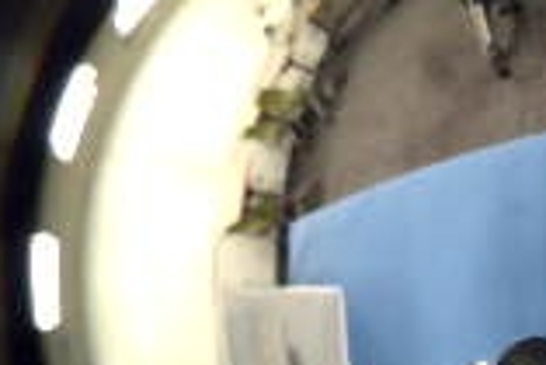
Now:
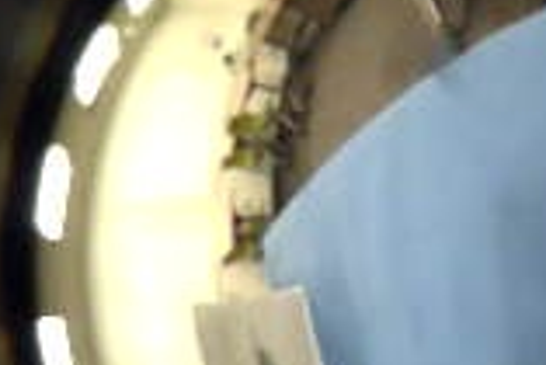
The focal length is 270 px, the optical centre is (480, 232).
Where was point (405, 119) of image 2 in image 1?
[516, 171]
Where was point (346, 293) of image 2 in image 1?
[404, 312]
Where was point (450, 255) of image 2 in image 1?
out of view
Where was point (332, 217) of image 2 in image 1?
[400, 235]
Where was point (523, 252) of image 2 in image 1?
out of view
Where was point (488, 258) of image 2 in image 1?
out of view
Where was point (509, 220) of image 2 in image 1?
out of view
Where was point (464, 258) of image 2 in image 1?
out of view
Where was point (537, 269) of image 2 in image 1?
out of view
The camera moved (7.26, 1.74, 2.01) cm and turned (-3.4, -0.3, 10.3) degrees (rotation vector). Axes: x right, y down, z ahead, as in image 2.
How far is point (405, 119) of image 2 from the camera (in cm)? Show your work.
In image 1: (516, 171)
Lens distortion: too large to triangulate
Depth ≈ 18.1 cm
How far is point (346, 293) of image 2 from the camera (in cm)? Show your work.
In image 1: (404, 312)
Lens distortion: too large to triangulate
Depth ≈ 24.7 cm
